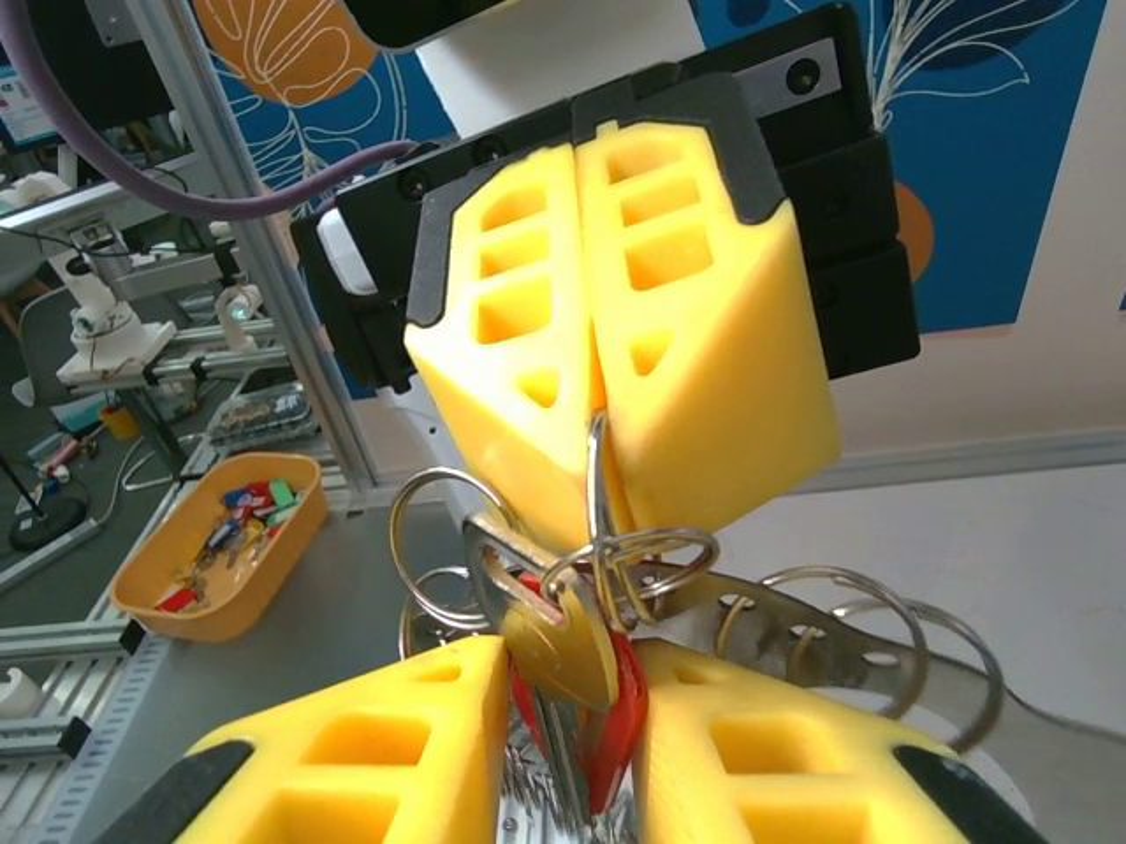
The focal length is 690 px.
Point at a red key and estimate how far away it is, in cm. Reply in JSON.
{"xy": [623, 720], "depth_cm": 7.9}
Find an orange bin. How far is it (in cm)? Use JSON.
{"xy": [236, 598], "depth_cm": 70.9}
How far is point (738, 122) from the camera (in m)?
0.094
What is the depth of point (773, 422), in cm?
7.8
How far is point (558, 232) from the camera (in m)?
0.091
